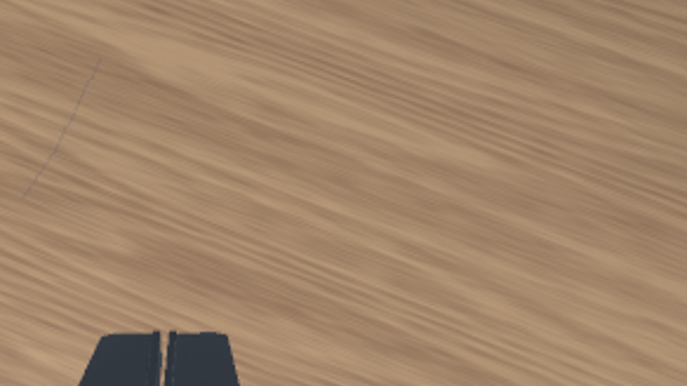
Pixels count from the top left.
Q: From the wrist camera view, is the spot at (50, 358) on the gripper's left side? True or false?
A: True
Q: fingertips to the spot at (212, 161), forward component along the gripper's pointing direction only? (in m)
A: 0.106 metres
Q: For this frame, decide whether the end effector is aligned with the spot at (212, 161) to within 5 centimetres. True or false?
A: True
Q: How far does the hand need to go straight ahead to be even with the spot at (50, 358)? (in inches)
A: 3.0 inches
